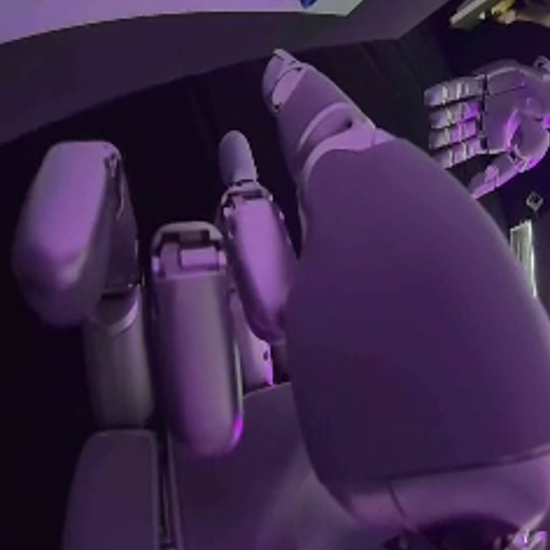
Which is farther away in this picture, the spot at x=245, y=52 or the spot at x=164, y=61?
The spot at x=245, y=52.
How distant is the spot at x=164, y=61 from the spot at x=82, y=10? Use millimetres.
About 107 millimeters.
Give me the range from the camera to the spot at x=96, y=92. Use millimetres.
About 203 millimeters.
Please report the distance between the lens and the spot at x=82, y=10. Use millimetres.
About 124 millimeters.
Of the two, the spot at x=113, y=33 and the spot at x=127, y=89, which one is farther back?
The spot at x=127, y=89.
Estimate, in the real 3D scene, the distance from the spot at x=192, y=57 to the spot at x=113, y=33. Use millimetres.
About 100 millimeters.
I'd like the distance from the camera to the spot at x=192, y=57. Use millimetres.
About 245 millimeters.
